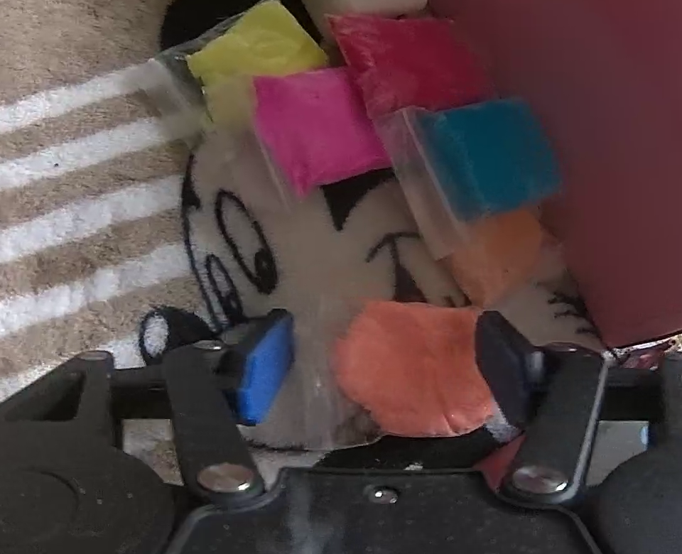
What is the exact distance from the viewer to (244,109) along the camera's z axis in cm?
16.5

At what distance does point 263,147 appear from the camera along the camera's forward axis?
6.24 inches

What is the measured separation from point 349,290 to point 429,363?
44mm

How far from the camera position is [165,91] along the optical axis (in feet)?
0.557

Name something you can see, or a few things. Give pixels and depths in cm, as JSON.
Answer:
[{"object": "red box", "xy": [594, 113], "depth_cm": 15.8}, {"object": "blanket", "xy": [26, 28], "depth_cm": 16.1}, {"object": "orange clay bag", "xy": [417, 368], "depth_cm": 13.8}]

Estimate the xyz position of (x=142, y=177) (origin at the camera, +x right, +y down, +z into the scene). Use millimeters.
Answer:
(-66, -31, 163)

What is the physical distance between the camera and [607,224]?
0.563 feet

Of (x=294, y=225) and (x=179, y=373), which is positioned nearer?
(x=179, y=373)

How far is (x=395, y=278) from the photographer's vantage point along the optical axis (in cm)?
17.8

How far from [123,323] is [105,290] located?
0.012 metres

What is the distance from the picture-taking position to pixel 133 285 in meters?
0.155

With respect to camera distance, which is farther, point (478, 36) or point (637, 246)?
point (478, 36)

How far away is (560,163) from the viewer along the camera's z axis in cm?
18.1

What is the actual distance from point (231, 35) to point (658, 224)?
16.3cm

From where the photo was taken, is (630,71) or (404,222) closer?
(630,71)

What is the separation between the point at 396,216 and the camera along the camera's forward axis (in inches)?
7.22

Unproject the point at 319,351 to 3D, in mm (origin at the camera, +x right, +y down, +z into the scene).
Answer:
(-7, 24, 165)

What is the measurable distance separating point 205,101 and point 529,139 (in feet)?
0.376
